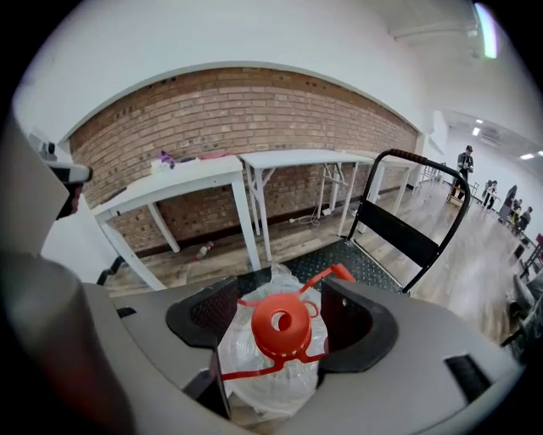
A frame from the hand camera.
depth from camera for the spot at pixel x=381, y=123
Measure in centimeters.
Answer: 123.4cm.
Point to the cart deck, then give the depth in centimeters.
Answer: x=327, y=253, 80.7cm
